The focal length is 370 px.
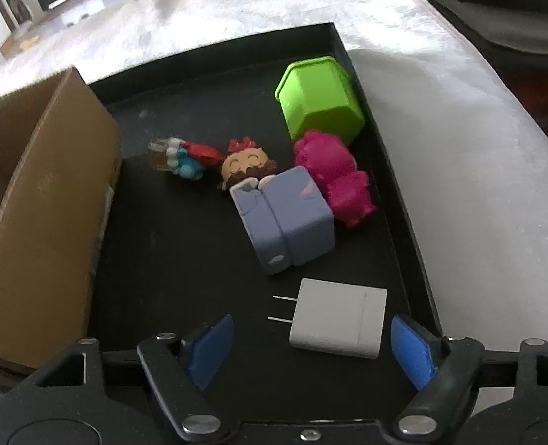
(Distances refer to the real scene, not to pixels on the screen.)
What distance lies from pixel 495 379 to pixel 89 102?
0.289 m

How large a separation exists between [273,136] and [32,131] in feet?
0.677

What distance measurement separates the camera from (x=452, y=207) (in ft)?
0.706

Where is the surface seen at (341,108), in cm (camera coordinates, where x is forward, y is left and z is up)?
(22.6, -4.2, 7.4)

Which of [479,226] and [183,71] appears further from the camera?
[183,71]

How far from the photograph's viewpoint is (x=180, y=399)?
65mm

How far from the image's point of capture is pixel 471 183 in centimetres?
22.2

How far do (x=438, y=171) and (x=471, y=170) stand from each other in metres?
0.024

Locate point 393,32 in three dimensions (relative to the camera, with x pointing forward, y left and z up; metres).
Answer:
(0.336, -0.122, 0.202)

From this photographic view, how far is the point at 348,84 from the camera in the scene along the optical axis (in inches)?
9.74

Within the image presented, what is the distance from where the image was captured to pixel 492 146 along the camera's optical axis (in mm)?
233

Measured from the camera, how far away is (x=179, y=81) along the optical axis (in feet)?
1.115

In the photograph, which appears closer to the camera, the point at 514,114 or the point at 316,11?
the point at 514,114

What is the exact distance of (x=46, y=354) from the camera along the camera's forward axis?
0.522ft

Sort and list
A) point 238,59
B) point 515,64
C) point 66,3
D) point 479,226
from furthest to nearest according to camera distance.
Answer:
point 66,3, point 515,64, point 238,59, point 479,226

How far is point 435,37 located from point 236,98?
0.214 meters

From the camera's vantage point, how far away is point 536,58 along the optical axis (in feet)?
1.168

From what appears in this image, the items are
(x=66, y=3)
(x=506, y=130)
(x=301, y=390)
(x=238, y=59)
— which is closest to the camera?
(x=301, y=390)

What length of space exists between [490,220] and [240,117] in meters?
0.208

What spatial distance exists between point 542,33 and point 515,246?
1.255 ft

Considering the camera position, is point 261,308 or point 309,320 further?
point 261,308

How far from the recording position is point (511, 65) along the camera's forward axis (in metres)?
0.365

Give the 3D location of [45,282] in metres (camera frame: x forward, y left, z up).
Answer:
(0.171, 0.127, -0.032)
